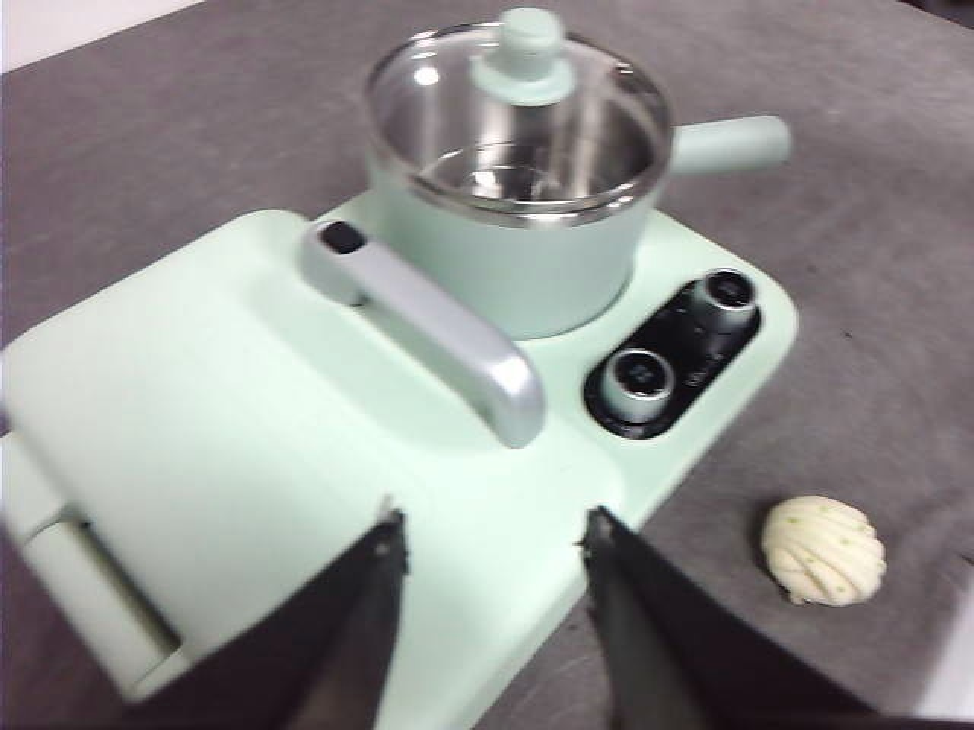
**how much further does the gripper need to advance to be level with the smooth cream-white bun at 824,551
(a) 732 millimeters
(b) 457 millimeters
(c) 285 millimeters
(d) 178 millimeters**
d

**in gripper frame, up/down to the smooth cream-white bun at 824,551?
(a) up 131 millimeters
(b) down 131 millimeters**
b

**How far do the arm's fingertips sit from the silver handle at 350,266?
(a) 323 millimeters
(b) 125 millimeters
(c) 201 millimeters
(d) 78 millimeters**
c

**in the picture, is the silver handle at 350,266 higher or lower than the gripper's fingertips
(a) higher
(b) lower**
a

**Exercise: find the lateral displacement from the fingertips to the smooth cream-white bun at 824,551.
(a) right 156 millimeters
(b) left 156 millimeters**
a

